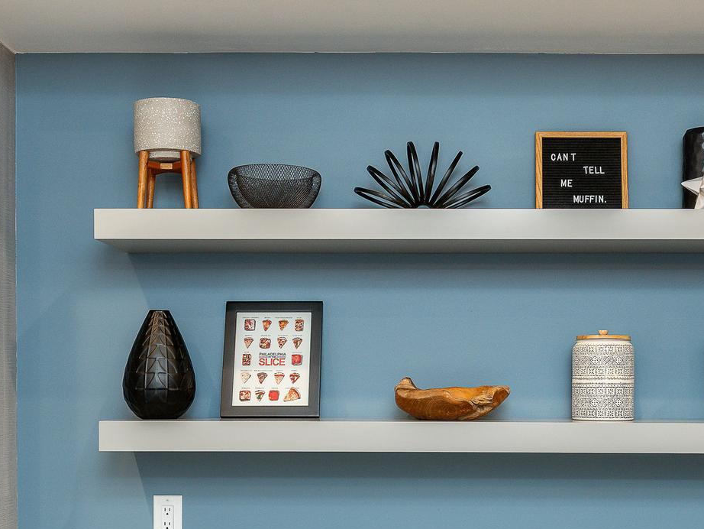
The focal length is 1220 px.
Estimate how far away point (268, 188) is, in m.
3.141
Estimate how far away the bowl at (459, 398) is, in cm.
320.0
